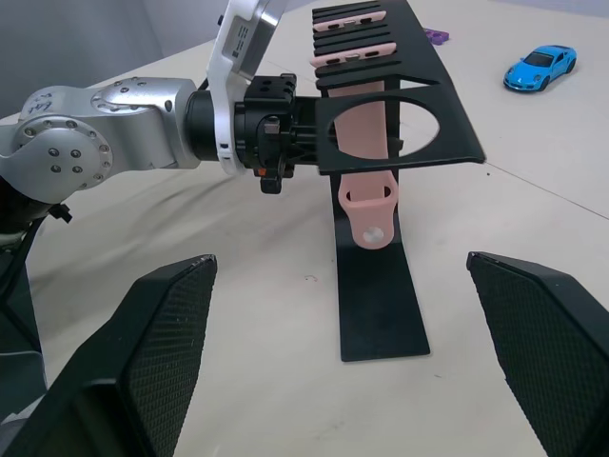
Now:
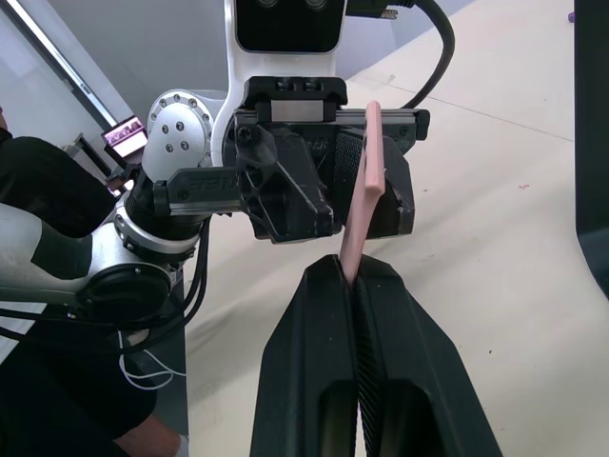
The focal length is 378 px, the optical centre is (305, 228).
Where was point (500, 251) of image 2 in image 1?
hidden
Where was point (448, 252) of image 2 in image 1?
[305, 190]
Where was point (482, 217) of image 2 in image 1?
hidden
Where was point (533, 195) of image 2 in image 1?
hidden
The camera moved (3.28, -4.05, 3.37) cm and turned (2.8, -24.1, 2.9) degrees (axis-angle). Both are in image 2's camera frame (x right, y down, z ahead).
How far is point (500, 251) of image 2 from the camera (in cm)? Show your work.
Same point in image 1: hidden, so can't triangulate
Depth ~ 26.5 cm
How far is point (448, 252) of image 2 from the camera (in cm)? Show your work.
Same point in image 1: (305, 190)
Lens distortion: small
With the camera's turn undone = (305, 190) rotated by (-2.8, 24.1, -2.9) degrees = (472, 202)
Disparity in y = 202 - 252 = -50 px
Pixels from centre = 202 - 228 = -26 px
Depth = (focal length * move down - pixels from centre * move ahead) / disparity = (378 * (-4.05) - (-26) * 3.37) / (-50) = (-1530.9 - (-87.62)) / (-50) = -1443.28 / (-50) = 28.9 cm
